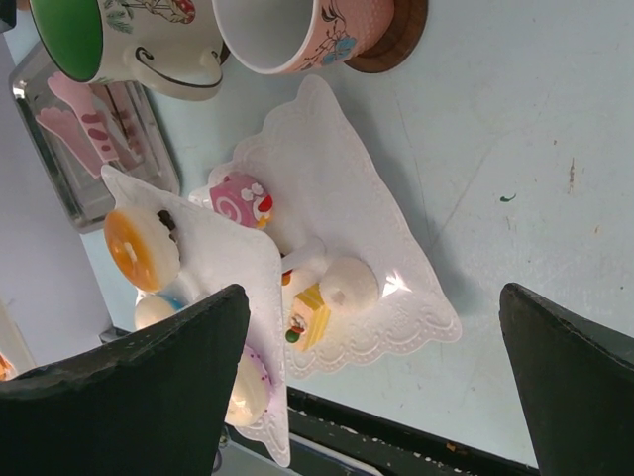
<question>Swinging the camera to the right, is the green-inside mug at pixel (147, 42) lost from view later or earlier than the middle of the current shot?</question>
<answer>earlier</answer>
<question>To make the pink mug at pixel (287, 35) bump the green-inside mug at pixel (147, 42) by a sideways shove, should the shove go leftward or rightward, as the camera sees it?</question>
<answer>leftward</answer>
